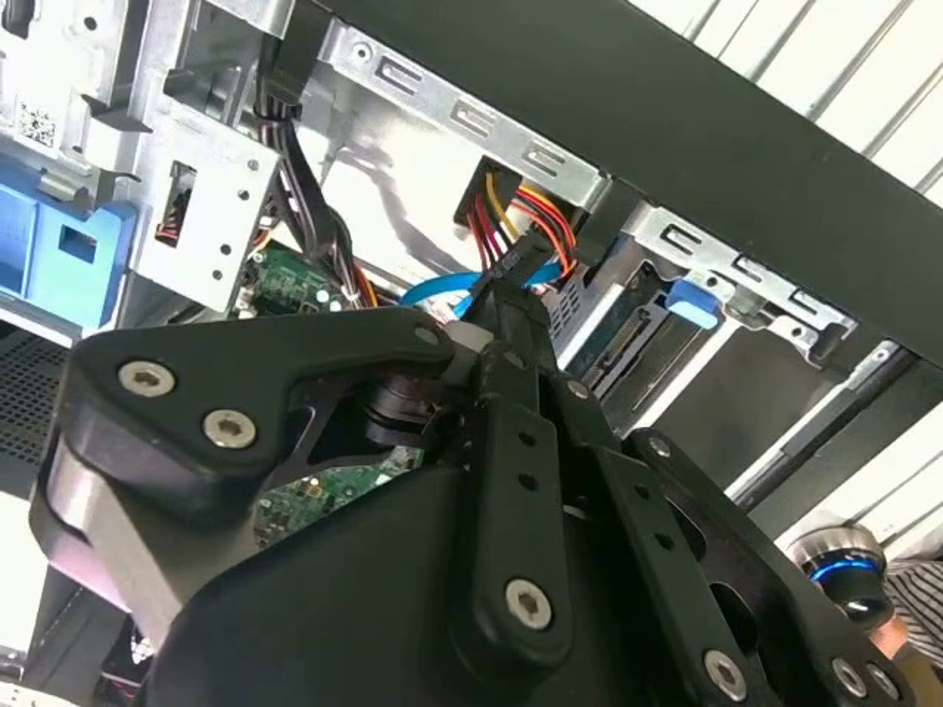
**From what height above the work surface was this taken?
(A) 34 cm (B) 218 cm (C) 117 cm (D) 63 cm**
A

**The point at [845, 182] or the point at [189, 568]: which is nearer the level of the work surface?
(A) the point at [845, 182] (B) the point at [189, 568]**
A

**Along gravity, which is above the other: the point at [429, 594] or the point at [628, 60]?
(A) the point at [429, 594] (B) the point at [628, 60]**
A

